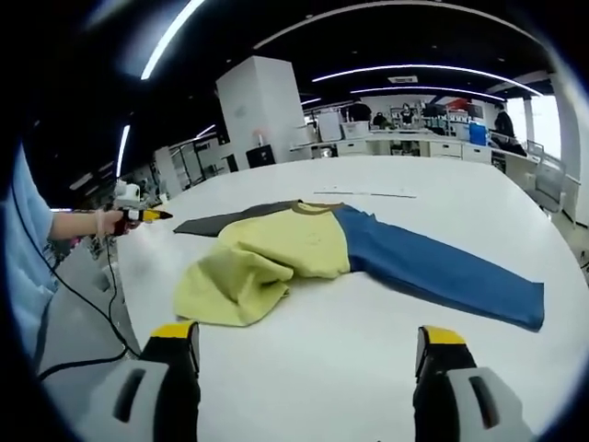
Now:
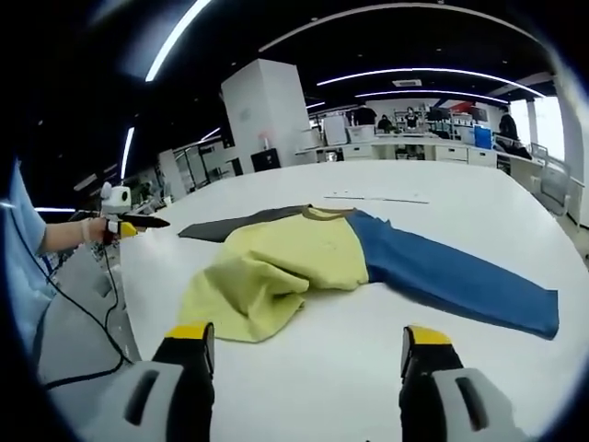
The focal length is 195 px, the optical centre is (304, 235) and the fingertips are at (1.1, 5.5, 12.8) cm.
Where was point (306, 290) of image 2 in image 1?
[290, 278]
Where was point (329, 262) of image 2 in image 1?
[314, 253]
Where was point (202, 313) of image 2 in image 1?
[195, 302]
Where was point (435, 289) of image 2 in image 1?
[416, 279]
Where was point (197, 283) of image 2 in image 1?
[191, 274]
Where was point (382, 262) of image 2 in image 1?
[365, 254]
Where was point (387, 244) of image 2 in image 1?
[371, 236]
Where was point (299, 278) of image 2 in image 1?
[284, 267]
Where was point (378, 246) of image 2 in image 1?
[362, 238]
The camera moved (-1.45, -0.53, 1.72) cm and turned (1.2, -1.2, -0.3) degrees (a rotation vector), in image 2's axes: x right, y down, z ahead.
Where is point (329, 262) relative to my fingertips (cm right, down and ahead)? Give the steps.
In image 1: (314, 253)
Lens distortion: small
Without the rotation = (314, 253) rotated by (-1.2, 1.2, 0.3) degrees = (318, 257)
Parallax in x = 318 - 329 = -11 px
Pixels from centre = 318 - 304 = 14 px
Depth = (focal length * move right - pixels from centre * move ahead) / parallax = (195 * (-1.45) - 14 * 1.72) / (-11) = (-282.75 - 24.08) / (-11) = -306.83 / (-11) = 27.9 cm
Right of the camera ~ 3.7 cm
Down from the camera ~ 4.0 cm
Offset = (right, down, depth) - fingertips = (3.7, 4.0, 27.9) - (1.1, 5.5, 12.8) = (2.6, -1.5, 15.1) cm
Between the fingers? no
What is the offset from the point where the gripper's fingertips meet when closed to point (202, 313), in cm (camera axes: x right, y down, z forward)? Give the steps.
In image 1: (195, 302)
Lens distortion: too large to triangulate
Estimated depth ~ 22.8 cm
Right of the camera ~ -14.3 cm
Down from the camera ~ 10.8 cm
Offset = (right, down, depth) - fingertips = (-14.3, 10.8, 22.8) - (1.1, 5.5, 12.8) = (-15.4, 5.3, 10.0) cm
Between the fingers? no
